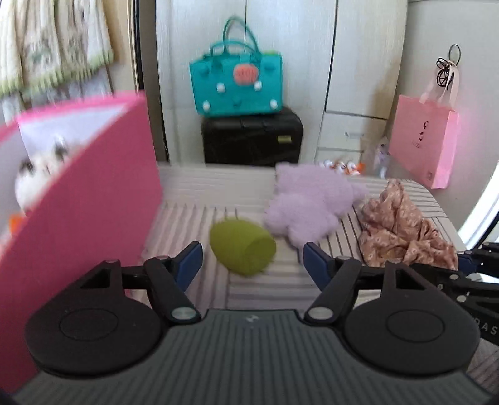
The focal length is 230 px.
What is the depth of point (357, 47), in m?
0.757
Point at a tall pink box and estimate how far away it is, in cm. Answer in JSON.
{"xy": [96, 214], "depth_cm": 11.2}
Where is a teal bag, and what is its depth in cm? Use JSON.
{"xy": [241, 83], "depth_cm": 69.1}
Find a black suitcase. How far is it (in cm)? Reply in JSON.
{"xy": [267, 140], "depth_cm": 78.7}
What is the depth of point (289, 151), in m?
0.823
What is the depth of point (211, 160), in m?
0.824
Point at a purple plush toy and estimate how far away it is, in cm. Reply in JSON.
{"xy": [312, 196], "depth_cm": 19.8}
